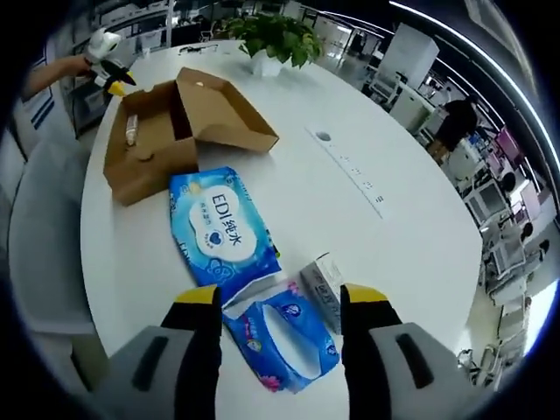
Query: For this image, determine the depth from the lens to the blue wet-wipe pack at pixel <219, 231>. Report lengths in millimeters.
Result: 221
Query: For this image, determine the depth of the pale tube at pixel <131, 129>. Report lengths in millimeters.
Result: 294
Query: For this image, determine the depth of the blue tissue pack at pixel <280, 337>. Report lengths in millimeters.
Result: 154
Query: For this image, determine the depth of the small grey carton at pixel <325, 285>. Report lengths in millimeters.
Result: 197
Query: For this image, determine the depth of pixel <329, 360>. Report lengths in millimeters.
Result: 145
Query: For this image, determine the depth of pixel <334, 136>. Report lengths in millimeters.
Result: 463
